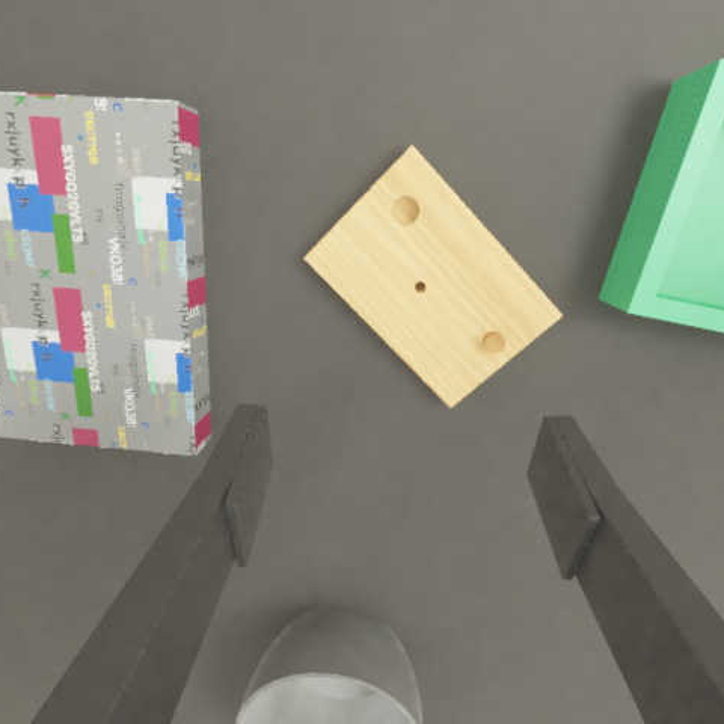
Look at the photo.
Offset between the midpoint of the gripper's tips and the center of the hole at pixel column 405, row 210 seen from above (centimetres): 5.8 centimetres
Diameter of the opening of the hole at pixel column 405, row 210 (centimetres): 1.3 centimetres
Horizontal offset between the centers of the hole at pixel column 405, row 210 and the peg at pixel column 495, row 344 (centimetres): 7.3 centimetres
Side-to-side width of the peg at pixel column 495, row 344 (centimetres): 0.9 centimetres
